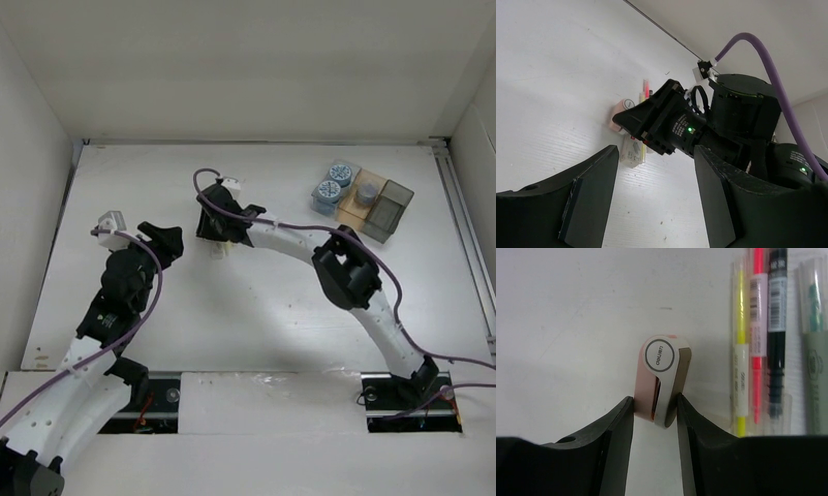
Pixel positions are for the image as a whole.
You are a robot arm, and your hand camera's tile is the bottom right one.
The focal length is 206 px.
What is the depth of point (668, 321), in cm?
15.5
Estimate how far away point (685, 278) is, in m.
0.14
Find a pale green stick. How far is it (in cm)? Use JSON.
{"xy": [815, 341], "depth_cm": 11.2}
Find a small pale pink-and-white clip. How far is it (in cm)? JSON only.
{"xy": [661, 380], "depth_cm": 13.0}
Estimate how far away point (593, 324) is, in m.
0.19
